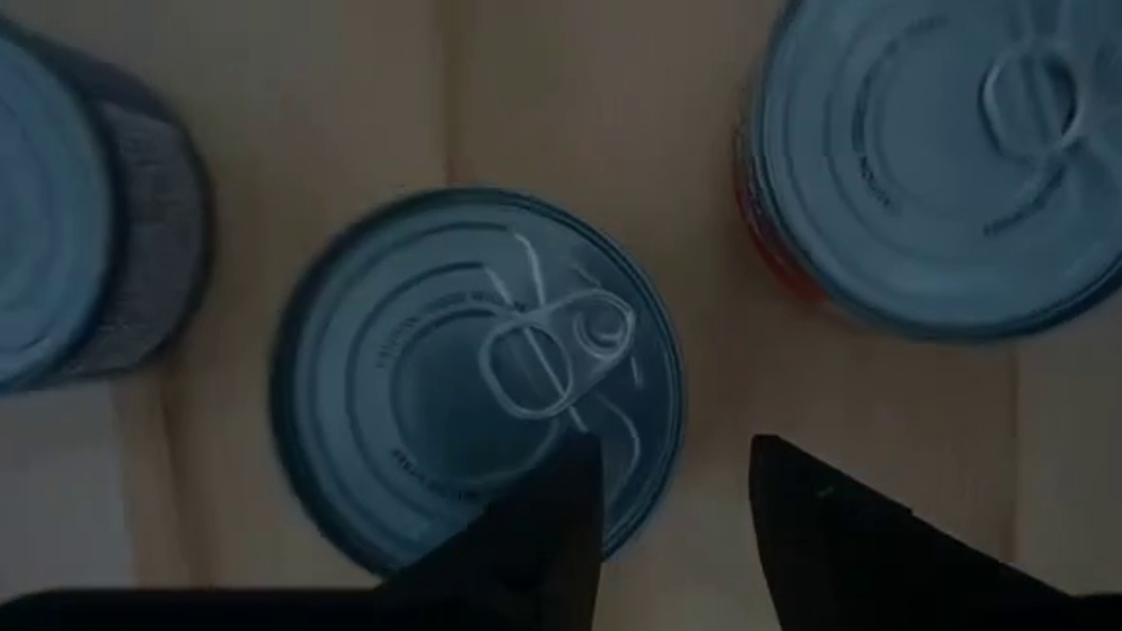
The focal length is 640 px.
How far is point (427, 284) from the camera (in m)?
0.118
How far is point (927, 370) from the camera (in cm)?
15.5
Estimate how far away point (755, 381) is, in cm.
15.7
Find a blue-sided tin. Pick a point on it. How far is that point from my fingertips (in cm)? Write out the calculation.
Where the fingertips would meet: pixel (686, 468), depth ≈ 11.0 cm
Blue-sided tin: pixel (477, 335), depth ≈ 11.8 cm
Forward = object depth − fingertip depth = 11.8 − 11.0 = 0.8 cm
Right of the fingertips ≈ -3.8 cm
Down from the fingertips ≈ -2.3 cm
Straight-line distance = √(forward² + right² + down²) = √(0.8² + (-3.8)² + (-2.3)²) = 4.5 cm
